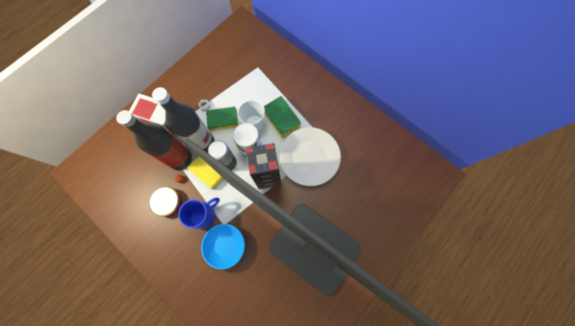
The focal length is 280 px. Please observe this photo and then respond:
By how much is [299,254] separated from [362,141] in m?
0.394

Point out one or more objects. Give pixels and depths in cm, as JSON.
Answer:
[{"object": "jar", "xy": [246, 137], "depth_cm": 75.7}, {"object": "box", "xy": [264, 166], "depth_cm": 64.7}, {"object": "sponge", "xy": [222, 118], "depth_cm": 86.4}, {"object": "bowl", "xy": [222, 246], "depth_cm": 78.4}]

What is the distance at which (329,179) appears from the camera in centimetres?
83.8

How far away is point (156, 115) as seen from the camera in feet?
2.329

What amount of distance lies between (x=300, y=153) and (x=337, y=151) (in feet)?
0.368

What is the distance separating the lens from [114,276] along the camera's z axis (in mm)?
1510

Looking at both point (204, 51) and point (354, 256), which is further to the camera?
point (204, 51)

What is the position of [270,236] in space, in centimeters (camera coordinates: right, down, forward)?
(-4.8, 21.0, 79.5)

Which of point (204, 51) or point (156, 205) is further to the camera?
point (204, 51)

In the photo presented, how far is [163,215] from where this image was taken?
2.564ft

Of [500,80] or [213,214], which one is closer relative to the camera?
[500,80]

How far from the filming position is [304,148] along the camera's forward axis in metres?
0.859

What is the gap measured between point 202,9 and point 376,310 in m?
1.607

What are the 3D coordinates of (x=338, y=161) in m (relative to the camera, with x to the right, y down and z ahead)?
(0.155, -0.003, 0.832)

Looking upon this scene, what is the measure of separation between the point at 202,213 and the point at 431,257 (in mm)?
1319

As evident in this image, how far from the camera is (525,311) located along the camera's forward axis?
56.93 inches

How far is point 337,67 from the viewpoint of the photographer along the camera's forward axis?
1001 mm

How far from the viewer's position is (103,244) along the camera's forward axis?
1.556m
